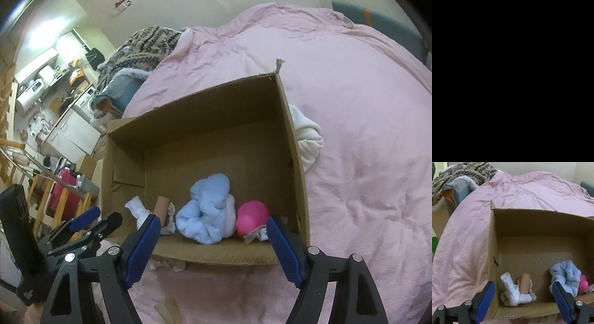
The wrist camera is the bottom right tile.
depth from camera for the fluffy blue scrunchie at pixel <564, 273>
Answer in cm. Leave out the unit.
20.2
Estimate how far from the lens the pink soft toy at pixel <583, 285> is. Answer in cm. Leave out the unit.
18.6
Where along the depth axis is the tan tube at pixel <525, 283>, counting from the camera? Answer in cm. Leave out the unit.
20.3
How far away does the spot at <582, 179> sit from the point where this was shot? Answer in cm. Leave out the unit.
114.3
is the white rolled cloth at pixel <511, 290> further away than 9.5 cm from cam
yes
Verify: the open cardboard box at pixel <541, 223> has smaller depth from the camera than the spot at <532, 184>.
yes
